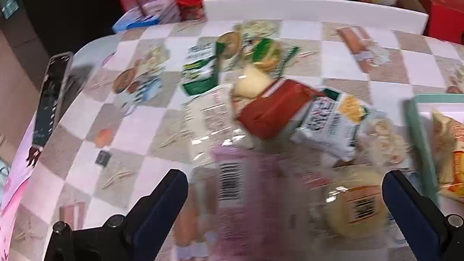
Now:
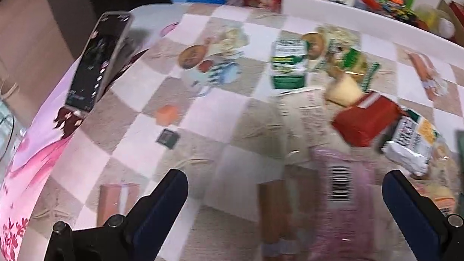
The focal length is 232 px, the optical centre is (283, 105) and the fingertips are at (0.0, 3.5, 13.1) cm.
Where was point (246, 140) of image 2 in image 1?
[161, 149]
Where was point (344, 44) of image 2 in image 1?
[259, 36]
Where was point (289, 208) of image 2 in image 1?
[198, 211]
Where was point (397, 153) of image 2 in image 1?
[311, 140]
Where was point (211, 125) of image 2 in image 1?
[135, 141]
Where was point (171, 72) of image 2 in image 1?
[107, 99]
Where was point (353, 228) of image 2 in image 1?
[244, 229]
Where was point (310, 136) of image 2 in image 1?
[213, 136]
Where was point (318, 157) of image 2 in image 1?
[215, 156]
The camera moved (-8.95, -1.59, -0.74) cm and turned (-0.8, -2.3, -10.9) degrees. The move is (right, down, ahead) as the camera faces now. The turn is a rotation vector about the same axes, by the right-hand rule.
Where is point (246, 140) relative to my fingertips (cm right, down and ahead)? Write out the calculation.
Match in image 1: (161, 149)
Lens distortion: too large to triangulate
Depth by eye ≈ 23.2 cm
Right of the camera = (x - centre x) · depth / focal length = (246 - 283) · 23.2 / 232 = -3.7 cm
Down from the camera = (y - centre y) · depth / focal length = (140 - 105) · 23.2 / 232 = 3.5 cm
From the fingertips = (right, down, depth) - fingertips = (-3.7, 3.5, 23.2) - (0.0, 3.5, 13.1) = (-3.7, 0.0, 10.1) cm
Between the fingers? no
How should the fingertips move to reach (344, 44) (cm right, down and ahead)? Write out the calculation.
Match in image 1: (259, 36)
Lens distortion: small
With the camera's turn undone = (259, 36) rotated by (0.8, 2.3, 10.9) degrees = (282, 30)
Parallax in x = 282 - 344 = -62 px
Pixels from centre = 282 - 283 = -1 px
Depth = (focal length · move right - pixels from centre · move ahead) / parallax = (232 · (-8.95) - (-1) · (-0.74)) / (-62) = (-2076.4 - 0.74) / (-62) = -2077.14 / (-62) = 33.5 cm
Right of the camera ≈ 9.3 cm
Down from the camera ≈ -9.3 cm
From the fingertips = (right, down, depth) - fingertips = (9.3, -9.3, 33.5) - (0.0, 3.5, 13.1) = (9.3, -12.8, 20.4) cm
Between the fingers? no
